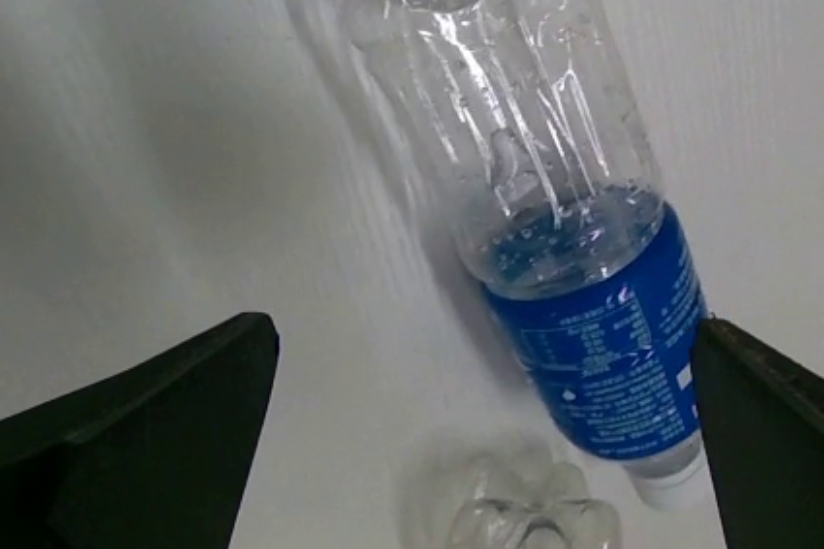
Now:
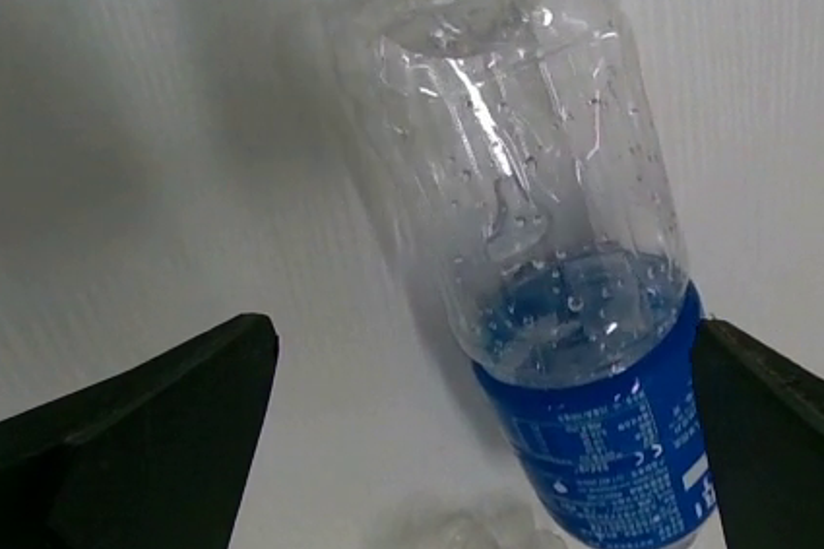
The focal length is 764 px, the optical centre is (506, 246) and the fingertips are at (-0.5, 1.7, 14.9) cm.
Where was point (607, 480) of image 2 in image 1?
[610, 380]
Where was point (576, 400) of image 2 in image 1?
[575, 304]
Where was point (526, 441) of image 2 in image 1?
[535, 353]
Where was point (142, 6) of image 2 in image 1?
out of view
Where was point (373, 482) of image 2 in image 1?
[402, 421]
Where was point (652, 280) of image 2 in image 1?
[631, 194]
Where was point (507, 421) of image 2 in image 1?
[516, 337]
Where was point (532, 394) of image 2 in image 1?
[535, 305]
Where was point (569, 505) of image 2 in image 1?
[578, 413]
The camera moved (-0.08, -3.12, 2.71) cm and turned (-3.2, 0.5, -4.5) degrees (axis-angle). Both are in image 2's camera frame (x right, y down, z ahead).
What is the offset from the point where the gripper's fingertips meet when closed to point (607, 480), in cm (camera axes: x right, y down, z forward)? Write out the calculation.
Match in image 1: (610, 380)
Lens distortion: small
With the camera's turn undone = (610, 380) rotated by (3.2, -0.5, 4.5) degrees = (593, 344)
Shift in y = 344 - 480 = -136 px
Pixels from centre = 344 - 246 = 98 px
Depth = (focal length × move down - pixels from centre × move ahead) / shift = (764 × (-3.12) - 98 × 2.71) / (-136) = (-2383.68 - 265.58) / (-136) = -2649.26 / (-136) = 19.5 cm
Right of the camera = (x - centre x) × depth / focal length = (607 - 506) × 19.5 / 764 = 2.6 cm
Down from the camera = (y - centre y) × depth / focal length = (480 - 246) × 19.5 / 764 = 6.0 cm
Offset = (right, down, depth) - fingertips = (2.6, 6.0, 19.5) - (-0.5, 1.7, 14.9) = (3.1, 4.3, 4.6) cm
Would the fingertips close on that exact spot? no
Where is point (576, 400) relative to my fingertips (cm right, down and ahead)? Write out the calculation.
Match in image 1: (575, 304)
Lens distortion: small
With the camera's turn undone = (575, 304) rotated by (3.2, -0.5, 4.5) degrees = (565, 266)
Shift in y = 266 - 400 = -134 px
Pixels from centre = 266 - 246 = 20 px
Depth = (focal length × move down - pixels from centre × move ahead) / shift = (764 × (-3.12) - 20 × 2.71) / (-134) = (-2383.68 - 54.2) / (-134) = -2437.88 / (-134) = 18.2 cm
Right of the camera = (x - centre x) × depth / focal length = (576 - 506) × 18.2 / 764 = 1.7 cm
Down from the camera = (y - centre y) × depth / focal length = (400 - 246) × 18.2 / 764 = 3.7 cm
Offset = (right, down, depth) - fingertips = (1.7, 3.7, 18.2) - (-0.5, 1.7, 14.9) = (2.2, 2.0, 3.3) cm
Would the fingertips close on that exact spot? no
